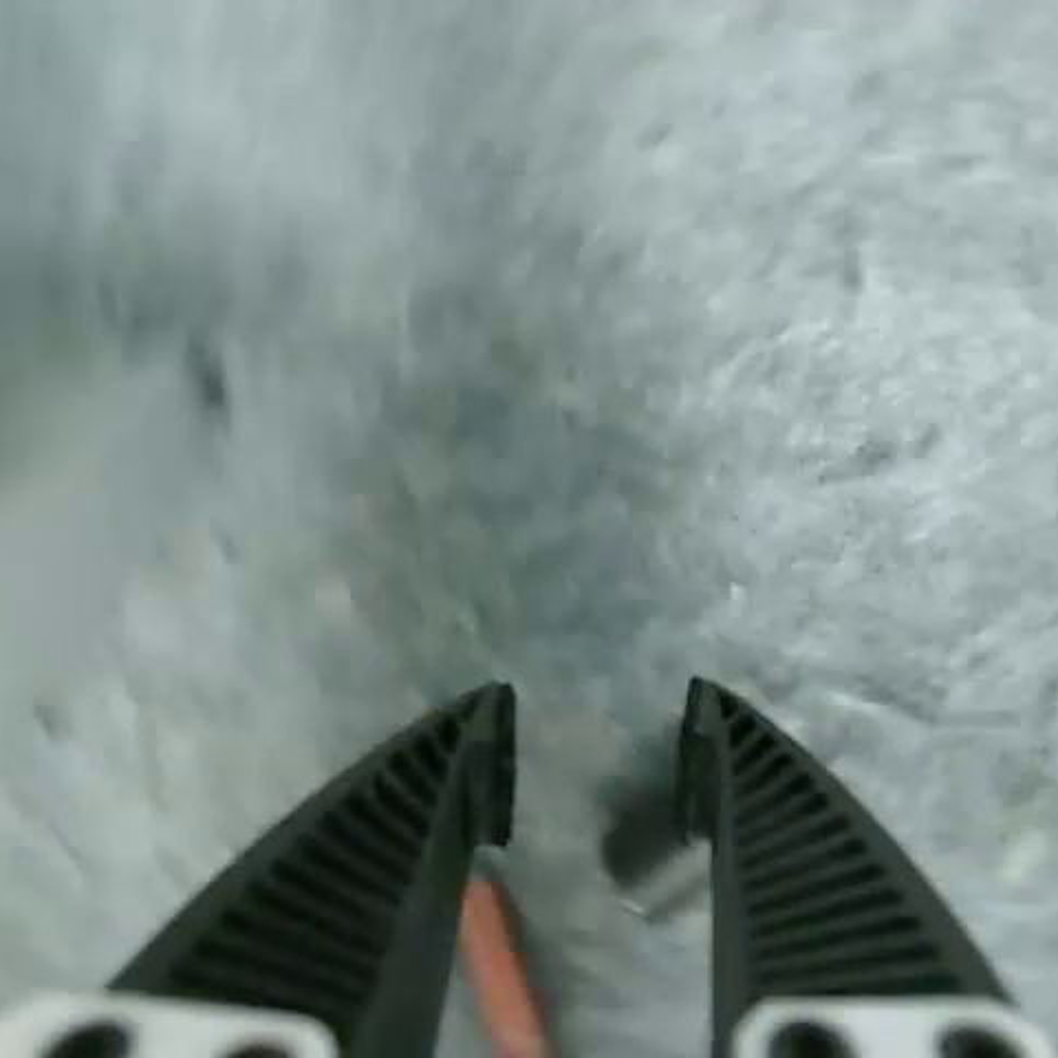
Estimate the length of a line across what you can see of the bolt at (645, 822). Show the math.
Actual size ≈ 2.5 cm
Endpoints: (631, 771), (671, 915)
Size in pixels = sqrt((671 - 631)^2 + (915 - 771)^2) = 149 px
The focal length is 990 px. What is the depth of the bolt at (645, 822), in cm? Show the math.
Depth = focal length * actual size / size in pixels = 990 * 2.5 / 149 = 16.6 cm
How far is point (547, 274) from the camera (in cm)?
19.4
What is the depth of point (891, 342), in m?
0.177
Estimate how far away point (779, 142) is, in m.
0.188
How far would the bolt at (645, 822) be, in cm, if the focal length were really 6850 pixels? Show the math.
Depth = focal length * actual size / size in pixels = 6850 * 2.5 / 149 = 114.9 cm
